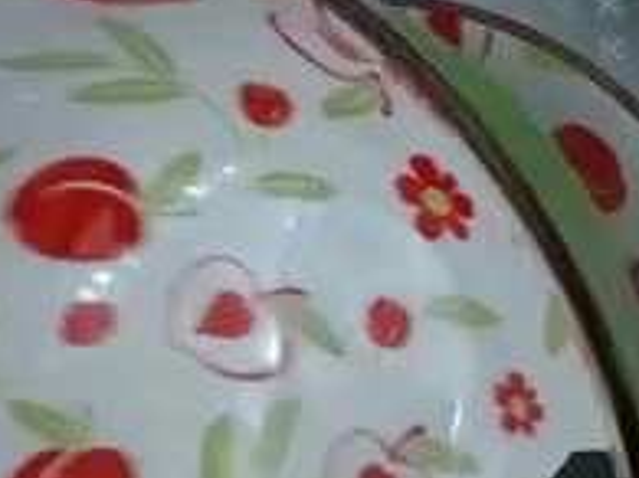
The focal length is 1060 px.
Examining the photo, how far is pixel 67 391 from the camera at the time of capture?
0.162 meters

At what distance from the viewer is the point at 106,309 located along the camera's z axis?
0.530 feet

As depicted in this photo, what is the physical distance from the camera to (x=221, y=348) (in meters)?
0.158

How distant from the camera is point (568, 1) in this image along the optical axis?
0.259 metres

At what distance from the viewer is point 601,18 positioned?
256mm

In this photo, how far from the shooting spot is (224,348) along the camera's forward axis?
158 millimetres
